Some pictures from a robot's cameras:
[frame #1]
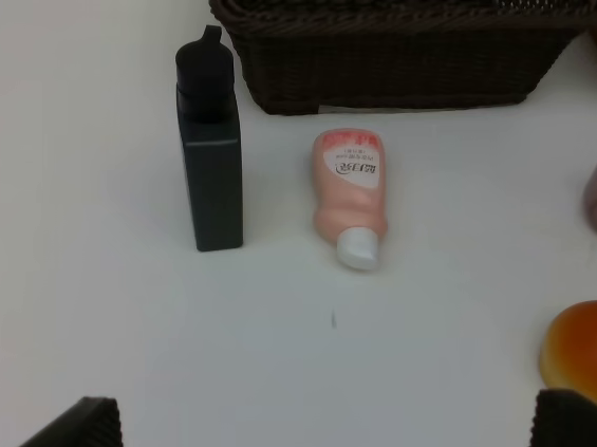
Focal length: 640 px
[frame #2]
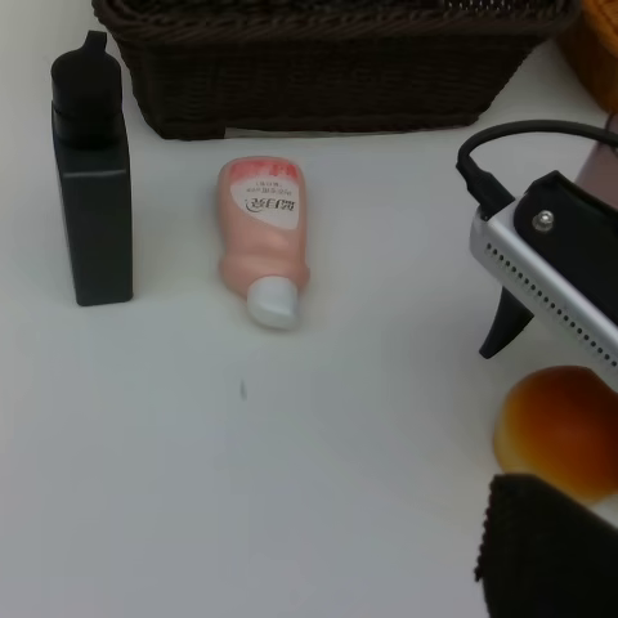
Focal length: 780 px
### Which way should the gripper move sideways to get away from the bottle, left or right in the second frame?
right

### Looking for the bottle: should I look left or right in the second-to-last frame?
left

